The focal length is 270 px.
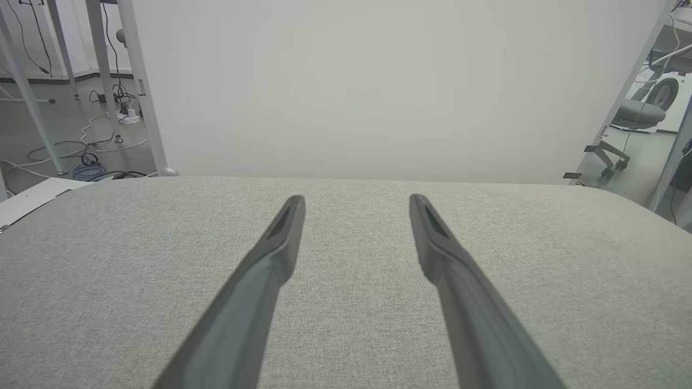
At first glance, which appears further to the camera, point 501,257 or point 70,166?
point 70,166

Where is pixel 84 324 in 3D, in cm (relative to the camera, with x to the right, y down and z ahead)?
(-20.9, 11.3, 19.8)

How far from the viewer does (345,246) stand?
299mm

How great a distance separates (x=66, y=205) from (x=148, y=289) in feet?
0.78

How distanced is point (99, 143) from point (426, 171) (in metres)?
1.60

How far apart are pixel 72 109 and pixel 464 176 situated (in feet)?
8.07

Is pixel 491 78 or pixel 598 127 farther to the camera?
pixel 598 127

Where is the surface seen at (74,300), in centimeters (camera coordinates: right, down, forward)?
(-23.5, 10.1, 21.4)

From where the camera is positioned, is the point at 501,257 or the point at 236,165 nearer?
the point at 501,257

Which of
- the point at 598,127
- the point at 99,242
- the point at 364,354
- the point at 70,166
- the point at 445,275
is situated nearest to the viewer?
the point at 445,275

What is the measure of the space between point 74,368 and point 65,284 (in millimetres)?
93

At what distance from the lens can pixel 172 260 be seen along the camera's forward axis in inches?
10.26

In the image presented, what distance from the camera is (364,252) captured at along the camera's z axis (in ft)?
0.96

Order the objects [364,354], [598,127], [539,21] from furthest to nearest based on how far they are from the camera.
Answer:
1. [598,127]
2. [539,21]
3. [364,354]

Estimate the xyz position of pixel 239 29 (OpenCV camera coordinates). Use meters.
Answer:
(-0.214, -0.307, 0.521)

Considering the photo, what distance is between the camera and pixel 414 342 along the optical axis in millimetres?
214

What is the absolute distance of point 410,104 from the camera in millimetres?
639

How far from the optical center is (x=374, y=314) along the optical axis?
0.759 ft

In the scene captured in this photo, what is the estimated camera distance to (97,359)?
178mm

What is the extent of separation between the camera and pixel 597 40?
602 mm

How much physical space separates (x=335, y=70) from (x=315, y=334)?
0.52 metres

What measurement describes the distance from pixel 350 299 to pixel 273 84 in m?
0.50

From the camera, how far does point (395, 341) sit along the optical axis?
21.3 cm
